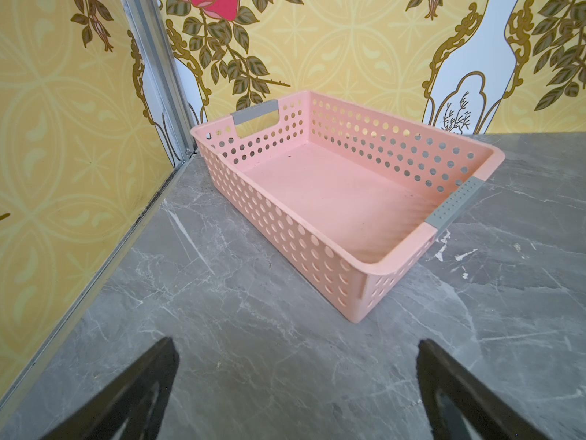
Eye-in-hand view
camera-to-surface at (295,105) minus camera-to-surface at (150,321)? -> 0.17 metres
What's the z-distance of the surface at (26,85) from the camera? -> 0.24 metres
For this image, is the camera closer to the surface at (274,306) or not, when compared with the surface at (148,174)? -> yes
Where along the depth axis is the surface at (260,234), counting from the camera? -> 0.29 metres
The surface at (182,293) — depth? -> 0.24 metres
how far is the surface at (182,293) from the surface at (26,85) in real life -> 0.25 metres
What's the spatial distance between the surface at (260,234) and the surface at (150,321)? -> 0.13 metres
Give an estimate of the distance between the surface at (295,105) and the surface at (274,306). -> 0.31 metres
